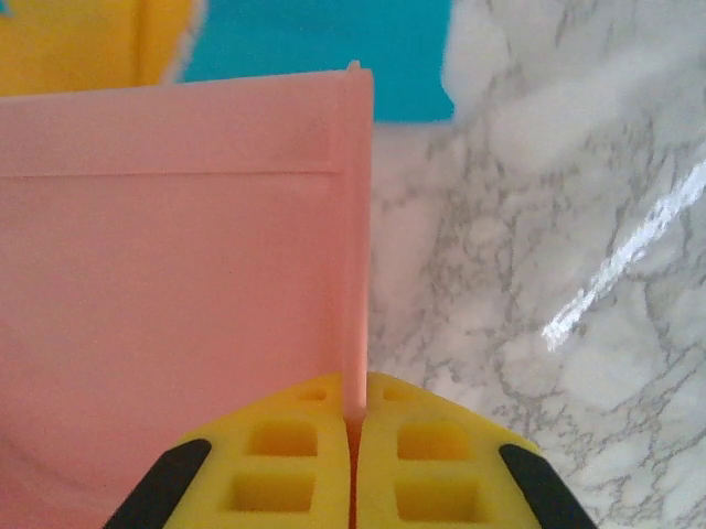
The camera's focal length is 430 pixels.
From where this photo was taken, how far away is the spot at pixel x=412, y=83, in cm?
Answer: 11.1 centimeters
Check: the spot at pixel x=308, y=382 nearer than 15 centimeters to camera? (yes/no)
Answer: yes
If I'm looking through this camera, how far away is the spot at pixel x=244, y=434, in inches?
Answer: 2.8 inches
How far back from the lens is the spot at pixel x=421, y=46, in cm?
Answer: 10.8 centimeters
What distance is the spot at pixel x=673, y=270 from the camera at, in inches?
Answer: 4.4 inches
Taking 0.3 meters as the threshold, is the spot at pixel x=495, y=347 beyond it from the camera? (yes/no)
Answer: no
